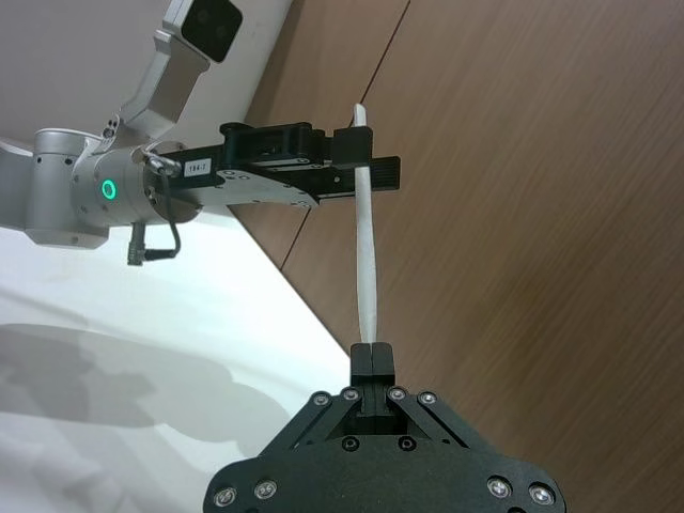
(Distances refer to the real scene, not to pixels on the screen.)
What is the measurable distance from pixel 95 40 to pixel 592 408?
931 millimetres

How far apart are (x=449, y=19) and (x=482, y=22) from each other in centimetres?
5.7

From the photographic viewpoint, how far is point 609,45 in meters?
0.419

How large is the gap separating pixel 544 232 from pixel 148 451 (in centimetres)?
43.4

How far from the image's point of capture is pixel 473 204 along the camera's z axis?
513 millimetres

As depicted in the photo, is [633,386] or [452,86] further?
[452,86]

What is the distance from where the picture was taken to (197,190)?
0.254 meters

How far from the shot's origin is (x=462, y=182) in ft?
1.734

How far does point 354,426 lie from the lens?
144 mm

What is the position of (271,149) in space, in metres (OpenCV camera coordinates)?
(-0.034, -0.051, 0.198)

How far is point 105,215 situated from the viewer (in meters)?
0.295

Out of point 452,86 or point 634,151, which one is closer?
point 634,151

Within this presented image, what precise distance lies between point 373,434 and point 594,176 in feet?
1.277

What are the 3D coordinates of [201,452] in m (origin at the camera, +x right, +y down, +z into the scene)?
(-0.126, 0.173, 0.368)

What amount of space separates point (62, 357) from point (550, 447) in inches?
18.99

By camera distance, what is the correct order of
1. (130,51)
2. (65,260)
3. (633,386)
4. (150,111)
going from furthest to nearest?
1. (130,51)
2. (65,260)
3. (633,386)
4. (150,111)

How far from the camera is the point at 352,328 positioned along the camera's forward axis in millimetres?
638

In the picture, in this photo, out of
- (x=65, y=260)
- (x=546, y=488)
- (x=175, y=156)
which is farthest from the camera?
(x=65, y=260)

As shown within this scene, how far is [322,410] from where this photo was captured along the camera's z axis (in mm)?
141

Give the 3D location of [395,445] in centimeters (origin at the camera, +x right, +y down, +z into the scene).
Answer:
(1.4, 5.0, 11.0)

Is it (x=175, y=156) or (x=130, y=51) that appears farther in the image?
(x=130, y=51)

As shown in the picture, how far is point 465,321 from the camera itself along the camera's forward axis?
503 millimetres

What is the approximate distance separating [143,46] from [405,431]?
0.885 meters
